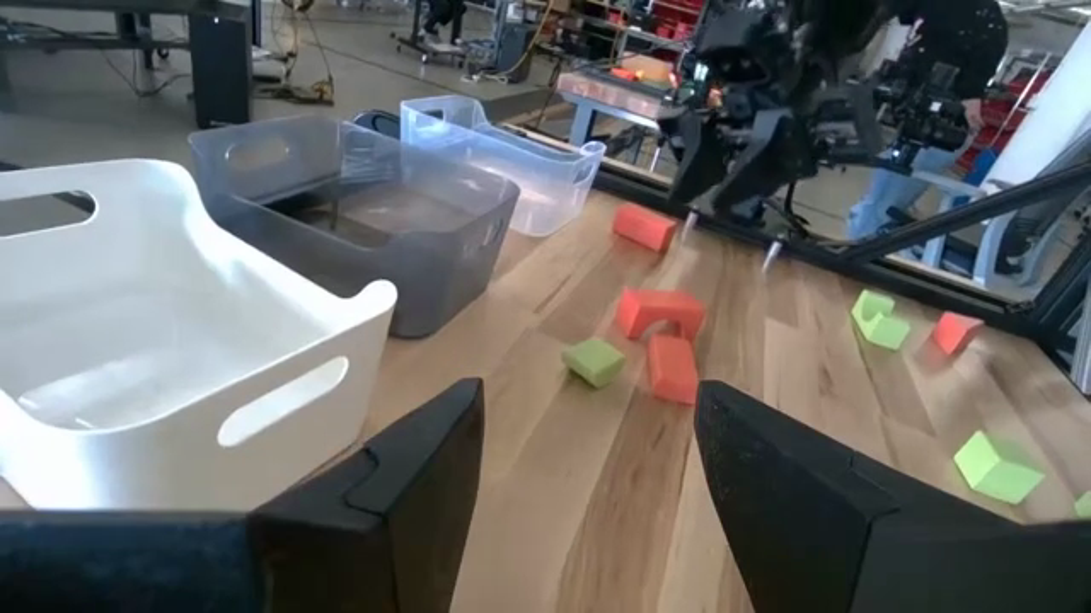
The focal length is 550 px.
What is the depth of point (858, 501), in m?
0.063
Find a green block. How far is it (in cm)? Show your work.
Location: (994, 465)
Opposite edges: (976, 489), (1017, 448)
Apparent size = √((1017 - 976)² + (489 - 448)²) = 58 px
Physical size ≈ 3.9 cm
Distance = focal length · physical size / apparent size = 550 · 3.9 / 58 = 37.0 cm
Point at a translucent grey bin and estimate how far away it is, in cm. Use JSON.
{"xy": [358, 206], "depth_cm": 50.8}
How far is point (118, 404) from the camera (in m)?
0.261
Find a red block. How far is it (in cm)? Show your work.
Location: (650, 305)
Opposite edges: (616, 312), (703, 315)
Apparent size = √((703 - 616)² + (315 - 312)²) = 87 px
Physical size ≈ 6.8 cm
Distance = focal length · physical size / apparent size = 550 · 6.8 / 87 = 43.0 cm
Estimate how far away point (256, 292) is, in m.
0.311
